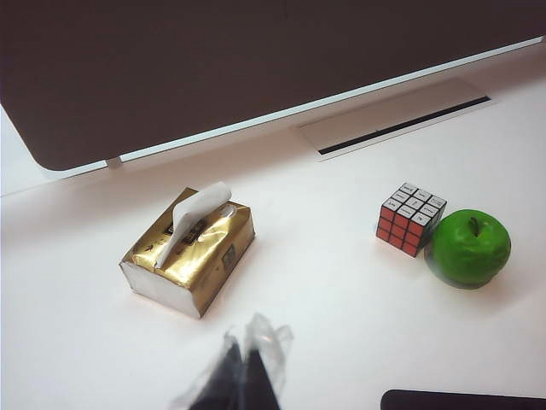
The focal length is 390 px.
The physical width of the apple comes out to 85 millimetres.
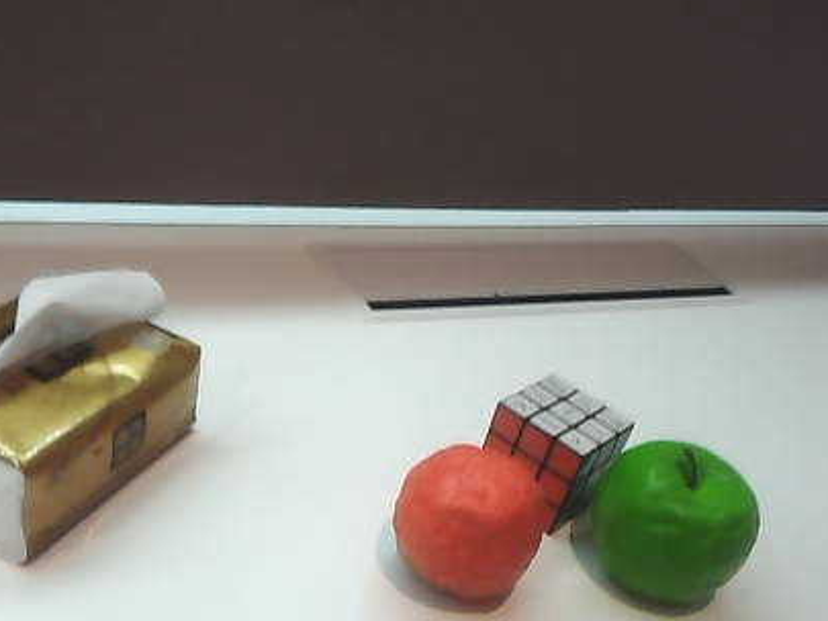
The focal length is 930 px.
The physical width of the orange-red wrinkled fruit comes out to 69 millimetres.
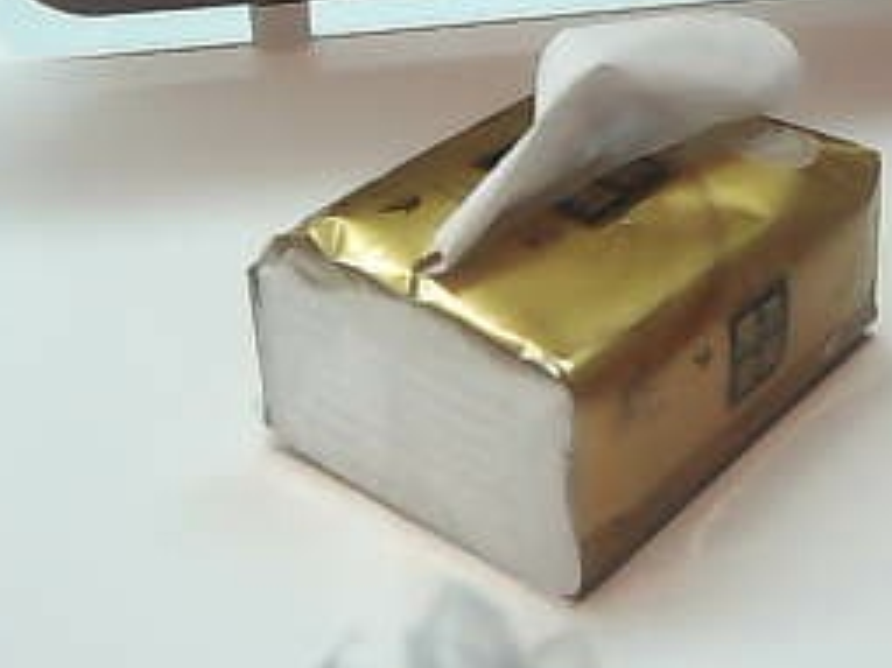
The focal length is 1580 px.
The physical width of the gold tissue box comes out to 135 millimetres.
